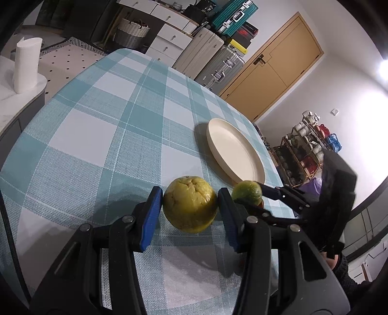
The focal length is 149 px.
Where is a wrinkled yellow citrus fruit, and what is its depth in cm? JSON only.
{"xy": [190, 205], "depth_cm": 10.2}
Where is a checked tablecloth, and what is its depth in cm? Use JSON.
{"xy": [109, 136], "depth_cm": 20.3}
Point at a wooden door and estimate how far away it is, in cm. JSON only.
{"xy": [274, 73], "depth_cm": 218.1}
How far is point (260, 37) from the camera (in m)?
1.713
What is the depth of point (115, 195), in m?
0.160
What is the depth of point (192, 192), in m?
0.107
